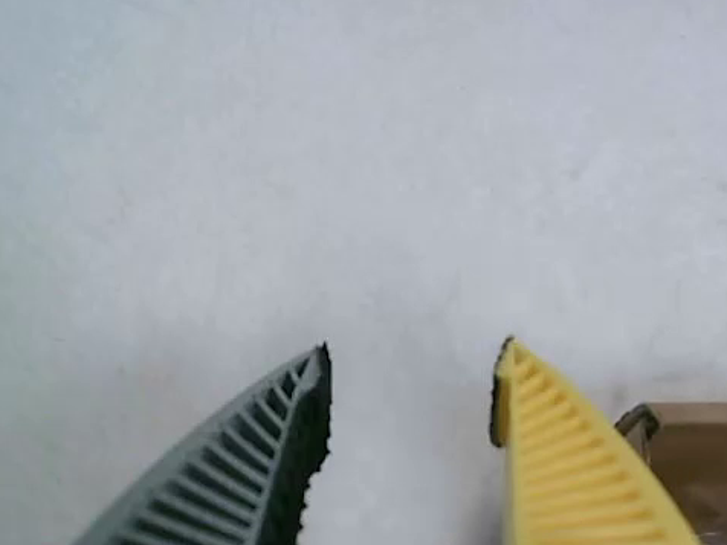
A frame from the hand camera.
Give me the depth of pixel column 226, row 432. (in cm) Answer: 10.4 centimeters
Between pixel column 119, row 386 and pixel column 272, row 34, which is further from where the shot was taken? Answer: Pixel column 272, row 34
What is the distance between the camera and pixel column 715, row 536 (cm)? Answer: 18.2 centimeters
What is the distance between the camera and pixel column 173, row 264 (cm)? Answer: 24.3 centimeters
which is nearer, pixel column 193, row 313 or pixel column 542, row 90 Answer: Pixel column 193, row 313
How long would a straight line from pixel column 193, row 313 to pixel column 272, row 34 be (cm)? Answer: 14.4 centimeters
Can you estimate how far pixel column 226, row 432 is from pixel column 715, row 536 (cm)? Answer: 14.5 centimeters
